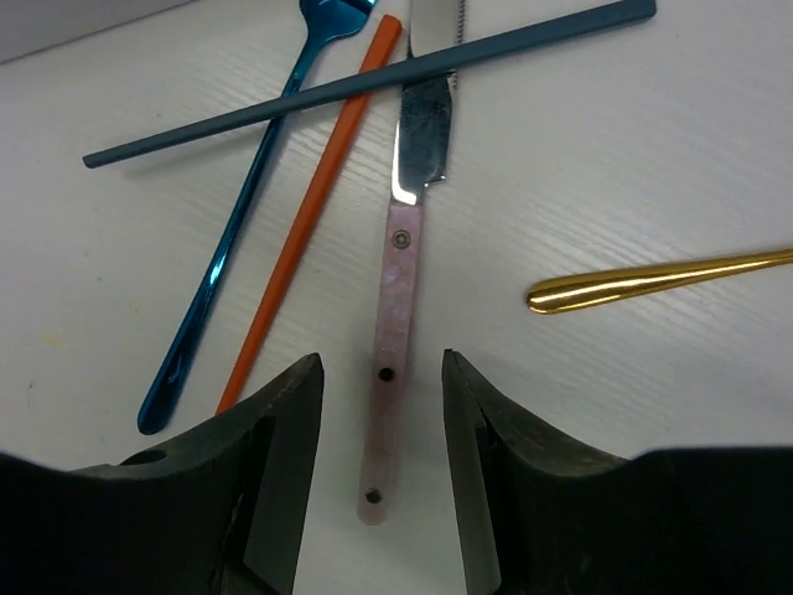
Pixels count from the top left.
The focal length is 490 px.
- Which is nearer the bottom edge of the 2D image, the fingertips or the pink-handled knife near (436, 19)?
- the fingertips
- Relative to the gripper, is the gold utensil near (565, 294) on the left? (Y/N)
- N
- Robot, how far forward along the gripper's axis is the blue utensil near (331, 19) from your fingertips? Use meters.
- around 0.093 m
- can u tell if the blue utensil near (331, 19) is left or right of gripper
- left
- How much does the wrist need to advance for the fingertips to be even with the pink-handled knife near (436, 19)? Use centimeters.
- around 9.1 cm
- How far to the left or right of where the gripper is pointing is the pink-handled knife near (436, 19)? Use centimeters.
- right: 1.8 cm
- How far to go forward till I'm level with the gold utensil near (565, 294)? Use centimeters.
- around 2.6 cm
